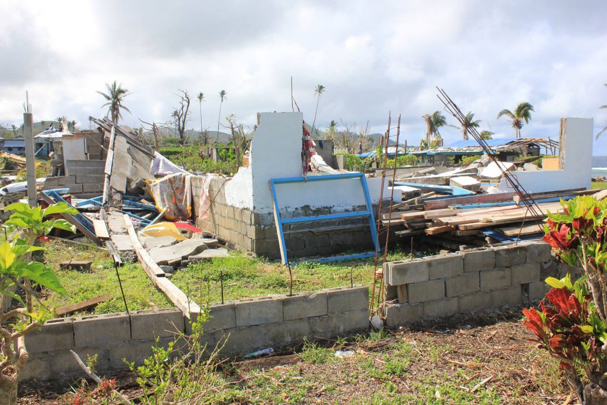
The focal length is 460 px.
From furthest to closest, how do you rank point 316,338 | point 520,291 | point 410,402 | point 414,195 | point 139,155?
point 139,155 > point 414,195 > point 520,291 > point 316,338 > point 410,402

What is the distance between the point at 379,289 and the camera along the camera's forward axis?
5969 mm

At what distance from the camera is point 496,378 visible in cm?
400

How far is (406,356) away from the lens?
14.6 ft

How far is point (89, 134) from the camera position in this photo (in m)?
17.4

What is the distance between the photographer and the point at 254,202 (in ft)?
28.1

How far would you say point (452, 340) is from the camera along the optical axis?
4848 mm

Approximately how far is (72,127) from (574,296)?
1282 inches

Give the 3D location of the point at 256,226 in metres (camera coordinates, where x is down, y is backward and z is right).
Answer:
(0.45, -8.57, -0.88)

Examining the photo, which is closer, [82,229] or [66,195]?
[82,229]

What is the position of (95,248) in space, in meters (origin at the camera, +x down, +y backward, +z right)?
(0.92, -9.23, -4.18)

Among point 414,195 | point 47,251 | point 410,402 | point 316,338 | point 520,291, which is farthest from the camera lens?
point 414,195

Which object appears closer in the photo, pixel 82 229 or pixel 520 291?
pixel 520 291

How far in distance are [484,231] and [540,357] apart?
11.8 feet

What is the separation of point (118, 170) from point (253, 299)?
11722 millimetres

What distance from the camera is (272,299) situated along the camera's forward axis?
4668 mm

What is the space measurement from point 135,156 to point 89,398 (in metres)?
14.5

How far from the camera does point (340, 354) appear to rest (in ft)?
14.9

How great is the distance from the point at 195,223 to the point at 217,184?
217 cm

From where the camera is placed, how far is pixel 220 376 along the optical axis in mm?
4043

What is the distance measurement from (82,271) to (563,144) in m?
11.0

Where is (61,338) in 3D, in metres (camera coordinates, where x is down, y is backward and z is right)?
(1.18, -4.00, -2.10)
